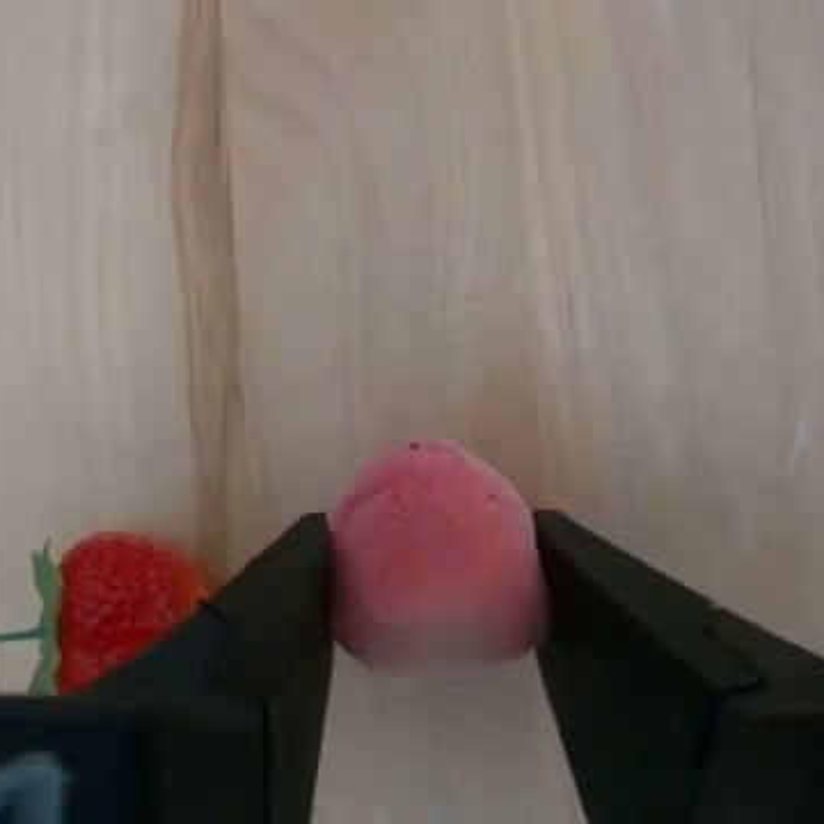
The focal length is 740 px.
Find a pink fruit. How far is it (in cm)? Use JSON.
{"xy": [438, 573], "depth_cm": 9.0}
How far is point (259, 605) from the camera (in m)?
0.07
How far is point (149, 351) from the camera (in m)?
0.12
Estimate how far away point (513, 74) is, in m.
0.12
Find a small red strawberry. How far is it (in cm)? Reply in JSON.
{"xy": [122, 591], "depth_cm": 10.8}
